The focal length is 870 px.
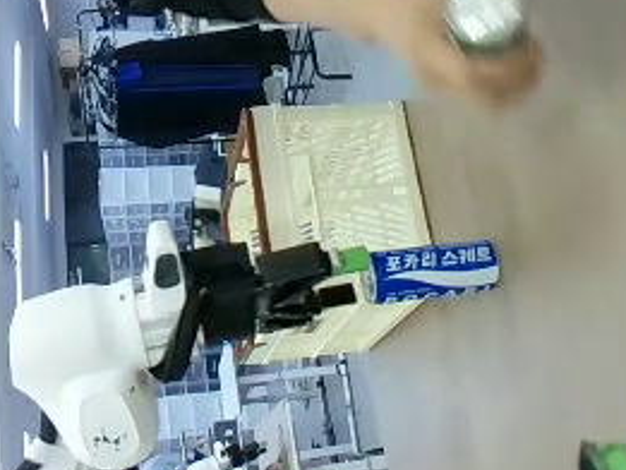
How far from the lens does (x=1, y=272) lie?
5.20m

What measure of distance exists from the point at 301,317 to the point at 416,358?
0.35 metres

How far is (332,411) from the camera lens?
468.0 cm

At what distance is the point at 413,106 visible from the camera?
1.07 meters

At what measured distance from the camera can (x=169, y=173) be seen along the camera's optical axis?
5679mm

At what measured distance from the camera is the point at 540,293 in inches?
30.23

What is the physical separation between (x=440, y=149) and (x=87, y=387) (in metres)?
0.48

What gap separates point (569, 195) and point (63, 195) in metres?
5.72

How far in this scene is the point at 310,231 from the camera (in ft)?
3.33

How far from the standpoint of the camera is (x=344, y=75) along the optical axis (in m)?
4.91

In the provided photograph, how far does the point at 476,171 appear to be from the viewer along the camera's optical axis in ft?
2.91

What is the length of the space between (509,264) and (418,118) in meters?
0.28

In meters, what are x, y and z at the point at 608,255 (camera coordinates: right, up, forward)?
(0.231, -0.017, 0.650)

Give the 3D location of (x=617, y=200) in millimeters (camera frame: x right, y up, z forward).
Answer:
(231, 25, 628)

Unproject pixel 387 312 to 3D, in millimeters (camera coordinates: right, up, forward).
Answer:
(93, -98, 1077)

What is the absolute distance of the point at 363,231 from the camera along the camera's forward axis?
102.7cm
